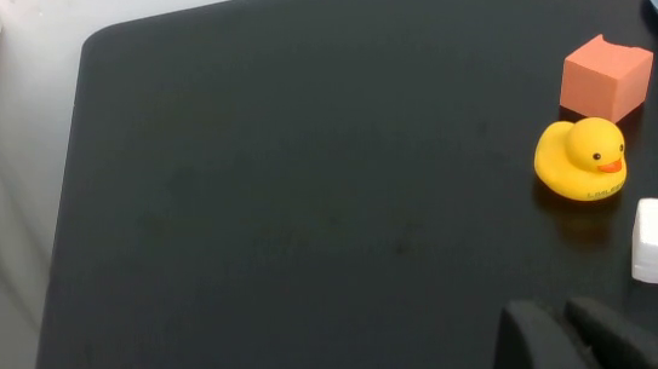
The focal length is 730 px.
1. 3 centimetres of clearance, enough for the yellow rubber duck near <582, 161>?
no
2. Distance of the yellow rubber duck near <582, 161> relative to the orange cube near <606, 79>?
Straight line: 8.1 centimetres.
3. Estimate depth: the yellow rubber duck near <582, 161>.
I'd say 42.9 centimetres.
